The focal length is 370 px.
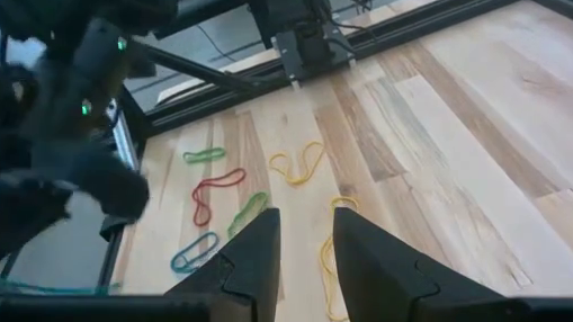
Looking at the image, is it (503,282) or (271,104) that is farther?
(271,104)

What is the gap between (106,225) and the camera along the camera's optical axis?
54.4 cm

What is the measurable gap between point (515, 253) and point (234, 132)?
43.3 centimetres

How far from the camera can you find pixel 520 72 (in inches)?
19.82

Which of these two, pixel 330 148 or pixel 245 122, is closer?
pixel 330 148

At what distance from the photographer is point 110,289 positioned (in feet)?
1.504

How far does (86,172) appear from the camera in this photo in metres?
0.186

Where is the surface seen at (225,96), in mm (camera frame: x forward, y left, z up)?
(696, 117, 124)

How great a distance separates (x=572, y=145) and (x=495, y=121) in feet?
0.270

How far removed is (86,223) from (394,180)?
18.73 inches

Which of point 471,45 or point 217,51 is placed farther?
point 217,51

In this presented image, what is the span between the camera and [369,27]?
0.700m

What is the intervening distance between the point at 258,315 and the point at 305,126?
518 millimetres

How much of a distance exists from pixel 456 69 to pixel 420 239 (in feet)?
0.991

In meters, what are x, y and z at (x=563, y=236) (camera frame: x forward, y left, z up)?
(0.335, -0.248, -0.068)

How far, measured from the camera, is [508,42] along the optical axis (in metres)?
0.559

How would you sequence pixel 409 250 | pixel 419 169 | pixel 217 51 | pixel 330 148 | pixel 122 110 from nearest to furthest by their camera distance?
pixel 409 250 < pixel 419 169 < pixel 330 148 < pixel 122 110 < pixel 217 51

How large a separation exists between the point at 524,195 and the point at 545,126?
0.349 feet

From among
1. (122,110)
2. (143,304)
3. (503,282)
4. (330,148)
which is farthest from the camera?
(122,110)

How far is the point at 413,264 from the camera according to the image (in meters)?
0.072

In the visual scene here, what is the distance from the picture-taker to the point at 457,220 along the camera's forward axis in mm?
379

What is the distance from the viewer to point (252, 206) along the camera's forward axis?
1.590 feet

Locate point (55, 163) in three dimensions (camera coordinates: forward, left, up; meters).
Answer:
(0.185, 0.121, -0.001)
